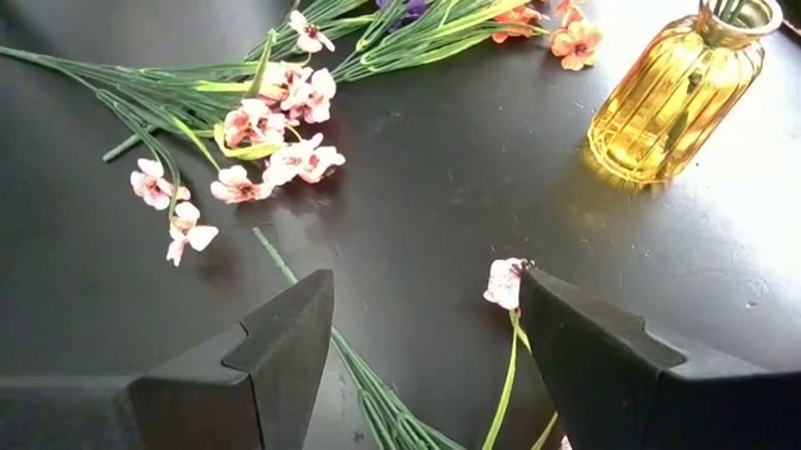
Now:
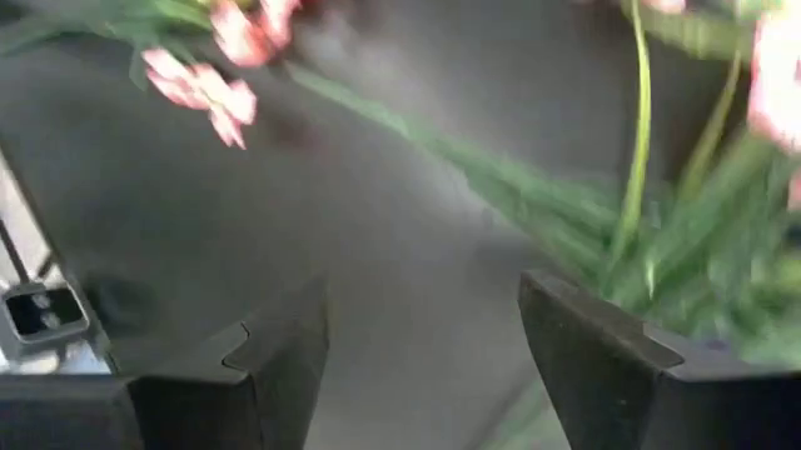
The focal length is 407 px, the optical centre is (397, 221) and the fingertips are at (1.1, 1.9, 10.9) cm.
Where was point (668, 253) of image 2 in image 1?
out of view
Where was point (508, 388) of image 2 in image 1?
out of view
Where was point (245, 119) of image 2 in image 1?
[198, 249]
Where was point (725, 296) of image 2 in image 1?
out of view
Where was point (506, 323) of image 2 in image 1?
out of view
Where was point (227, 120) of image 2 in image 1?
[179, 239]
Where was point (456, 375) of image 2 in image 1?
out of view
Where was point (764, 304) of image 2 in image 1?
out of view
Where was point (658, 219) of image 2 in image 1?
out of view
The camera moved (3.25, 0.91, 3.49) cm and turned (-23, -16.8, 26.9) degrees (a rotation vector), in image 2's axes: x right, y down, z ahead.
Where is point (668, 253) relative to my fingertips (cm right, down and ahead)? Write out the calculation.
Same point in image 1: out of view, so can't triangulate
Depth by eye ~ 14.9 cm
Right of the camera ~ 10.1 cm
Down from the camera ~ 1.2 cm
Offset = (right, down, depth) - fingertips = (10.1, 1.2, 14.9) - (1.1, 1.9, 10.9) = (9.0, -0.7, 4.0) cm
Would closing now pinch that exact spot? no
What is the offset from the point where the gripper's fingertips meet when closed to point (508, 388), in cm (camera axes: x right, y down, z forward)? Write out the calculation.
Same point in image 1: out of view, so can't triangulate
Depth by eye ~ 19.2 cm
Right of the camera = (x - centre x) * depth / focal length = (508 - 397) * 19.2 / 407 = 5.2 cm
Down from the camera = (y - centre y) * depth / focal length = (388 - 221) * 19.2 / 407 = 7.9 cm
Offset = (right, down, depth) - fingertips = (5.2, 7.9, 19.2) - (1.1, 1.9, 10.9) = (4.1, 6.0, 8.3) cm
Would closing now pinch that exact spot? no
